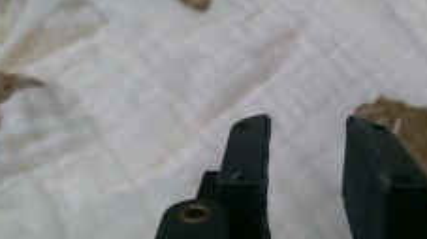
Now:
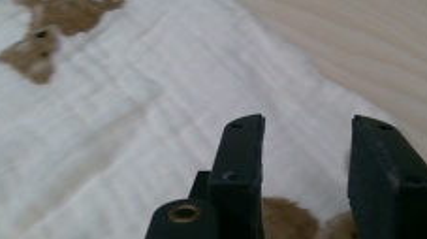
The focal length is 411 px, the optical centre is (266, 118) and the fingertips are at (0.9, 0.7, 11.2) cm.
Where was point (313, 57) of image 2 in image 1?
out of view
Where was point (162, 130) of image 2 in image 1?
[313, 52]
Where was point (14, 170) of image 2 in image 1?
[188, 78]
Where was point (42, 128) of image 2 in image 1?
[207, 47]
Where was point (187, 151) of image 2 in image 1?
[339, 68]
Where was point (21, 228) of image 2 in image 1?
[204, 122]
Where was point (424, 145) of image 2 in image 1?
out of view
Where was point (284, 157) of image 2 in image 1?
out of view
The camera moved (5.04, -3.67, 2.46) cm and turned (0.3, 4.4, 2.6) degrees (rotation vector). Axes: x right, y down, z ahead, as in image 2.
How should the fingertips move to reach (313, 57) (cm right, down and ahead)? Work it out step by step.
Match in image 1: out of view, so can't triangulate
Depth ≈ 19.1 cm
Right of the camera = (x - centre x) * depth / focal length = (313 - 266) * 19.1 / 411 = 2.2 cm
Down from the camera = (y - centre y) * depth / focal length = (57 - 118) * 19.1 / 411 = -2.8 cm
From the fingertips = (right, down, depth) - fingertips = (2.2, -2.8, 19.1) - (0.9, 0.7, 11.2) = (1.3, -3.5, 7.9) cm
If I closed now, would that point be between the fingertips? no
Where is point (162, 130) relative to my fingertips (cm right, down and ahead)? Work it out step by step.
Match in image 1: (313, 52)
Lens distortion: small
Corrected for the turn = (313, 52) rotated by (-0.3, -4.4, -2.6) degrees = (278, 53)
Disparity in x = 278 - 162 = 116 px
Pixels from centre = 278 - 266 = 12 px
Depth = (focal length * move right - pixels from centre * move ahead) / disparity = (411 * 5.04 - 12 * 2.46) / 116 = (2071.44 - 29.52) / 116 = 2041.92 / 116 = 17.6 cm
Right of the camera = (x - centre x) * depth / focal length = (162 - 266) * 17.6 / 411 = -4.5 cm
Down from the camera = (y - centre y) * depth / focal length = (130 - 118) * 17.6 / 411 = 0.5 cm
From the fingertips = (right, down, depth) - fingertips = (-4.5, 0.5, 17.6) - (0.9, 0.7, 11.2) = (-5.4, -0.2, 6.4) cm
If I closed now, would that point be between the fingertips? no
